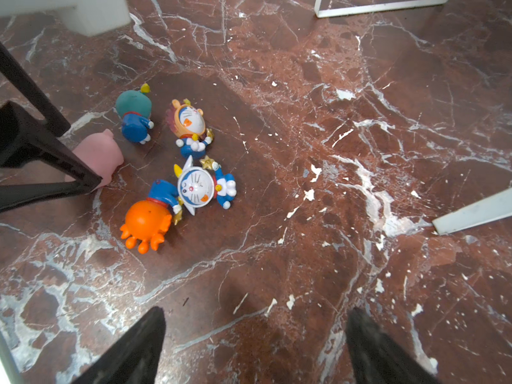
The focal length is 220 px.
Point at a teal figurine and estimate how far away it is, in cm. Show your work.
Location: (133, 104)
Opposite edges: (131, 90), (138, 142)
Apparent span = √((138 − 131)² + (142 − 90)²) = 52 px
True span ≈ 4.4 cm
Distance from the camera = focal length × true span / apparent span = 220 × 4.4 / 52 = 18.6 cm
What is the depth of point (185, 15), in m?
0.282
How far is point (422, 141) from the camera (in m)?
0.217
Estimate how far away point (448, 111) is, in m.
0.234
